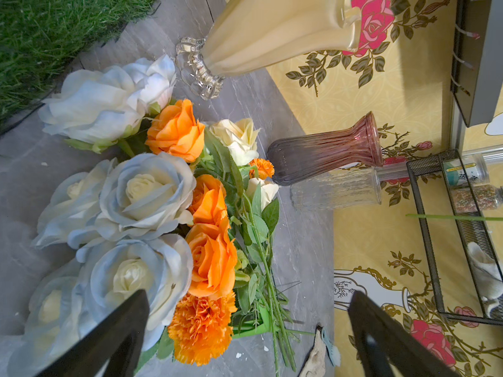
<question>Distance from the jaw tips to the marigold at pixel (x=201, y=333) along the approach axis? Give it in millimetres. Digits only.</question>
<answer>58</answer>
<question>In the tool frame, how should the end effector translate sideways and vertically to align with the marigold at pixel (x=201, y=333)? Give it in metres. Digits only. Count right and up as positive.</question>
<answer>[-0.043, -0.126]</answer>
